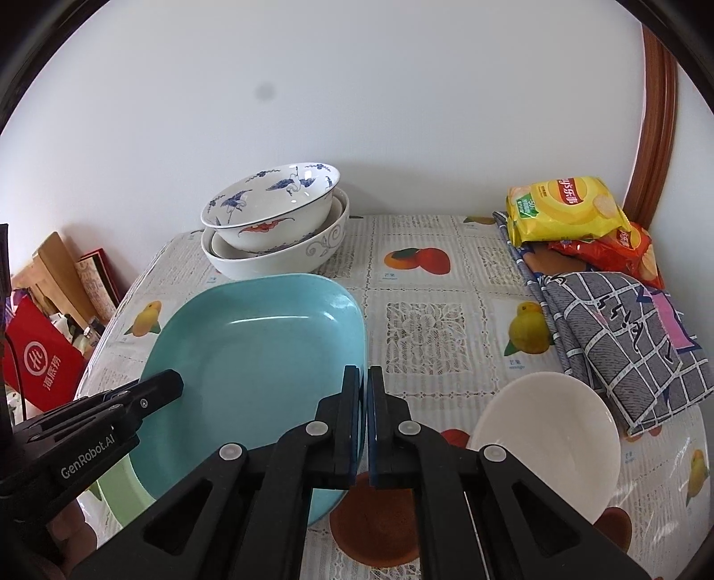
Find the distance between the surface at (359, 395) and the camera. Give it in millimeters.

104 mm.

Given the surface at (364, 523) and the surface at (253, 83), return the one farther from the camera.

The surface at (253, 83).

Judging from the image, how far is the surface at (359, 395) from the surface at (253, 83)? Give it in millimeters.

434 mm.

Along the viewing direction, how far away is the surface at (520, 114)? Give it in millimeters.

294 mm.

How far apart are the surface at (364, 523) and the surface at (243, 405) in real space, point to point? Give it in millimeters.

114 mm.

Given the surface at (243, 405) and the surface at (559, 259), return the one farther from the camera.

The surface at (559, 259).

